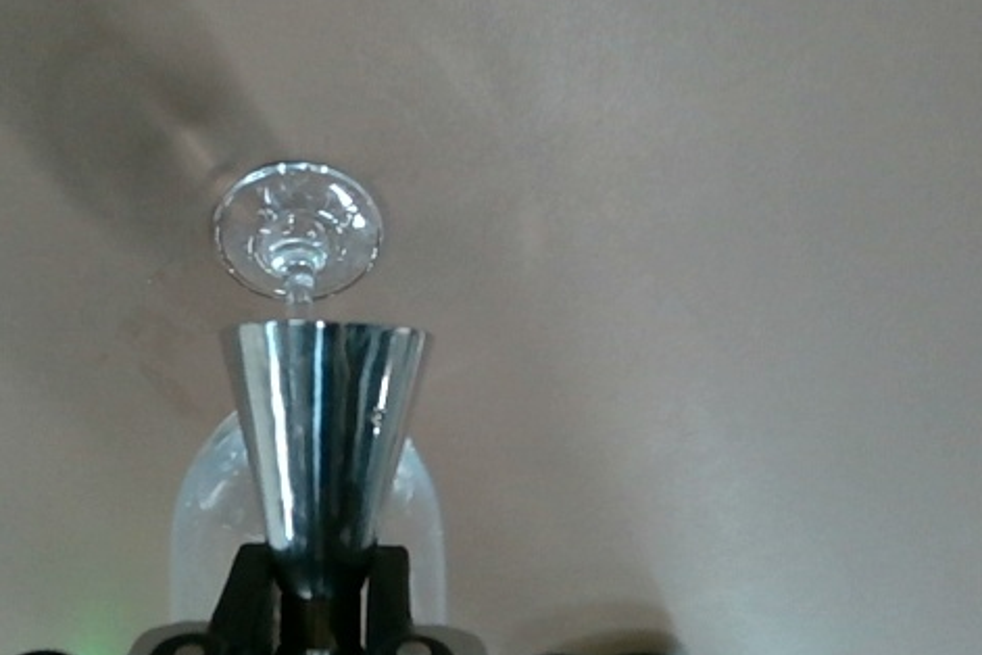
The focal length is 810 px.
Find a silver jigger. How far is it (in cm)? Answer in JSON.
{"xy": [326, 389], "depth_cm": 14.8}
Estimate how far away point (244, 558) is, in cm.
15.2
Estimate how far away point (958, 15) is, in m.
0.289
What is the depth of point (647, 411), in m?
0.433
